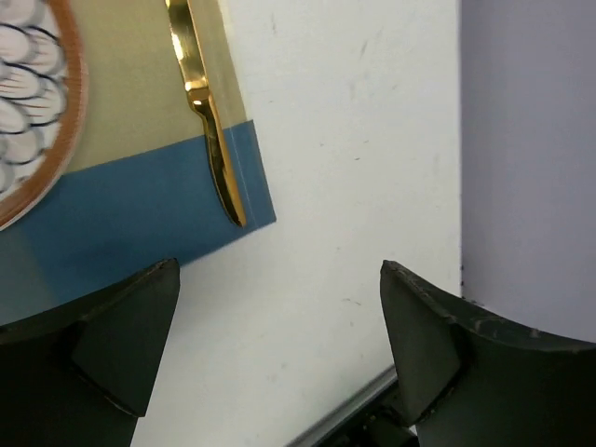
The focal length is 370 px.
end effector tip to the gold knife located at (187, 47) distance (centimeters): 19.9
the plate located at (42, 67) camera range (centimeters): 20.6
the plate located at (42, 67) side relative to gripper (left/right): left
